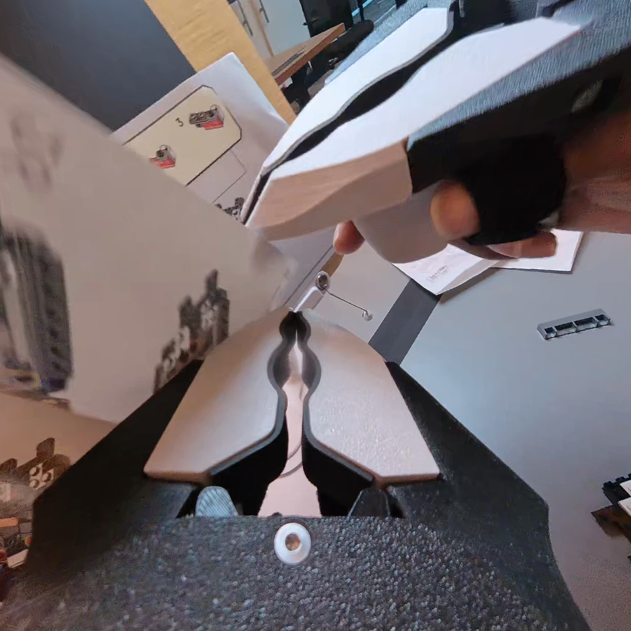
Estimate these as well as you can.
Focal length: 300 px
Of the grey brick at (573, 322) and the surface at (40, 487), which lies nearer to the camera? The surface at (40, 487).
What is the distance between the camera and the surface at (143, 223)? Approx. 7.5 centimetres.
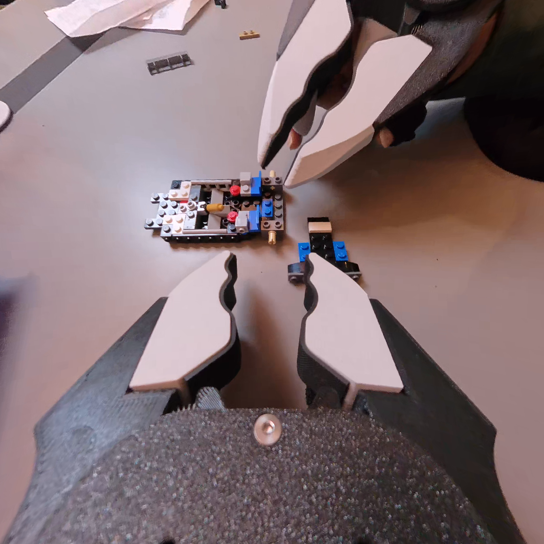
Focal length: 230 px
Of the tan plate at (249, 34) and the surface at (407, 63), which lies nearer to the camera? The surface at (407, 63).
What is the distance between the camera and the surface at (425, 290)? Approx. 15.3 centimetres.
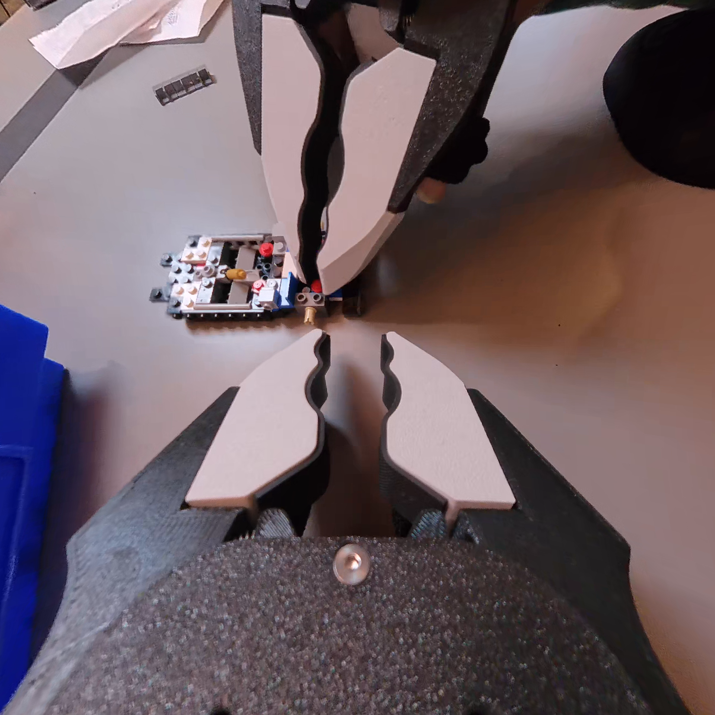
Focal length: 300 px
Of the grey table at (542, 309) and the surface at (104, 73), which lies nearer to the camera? The grey table at (542, 309).
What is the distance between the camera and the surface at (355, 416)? Approx. 14.4 centimetres.
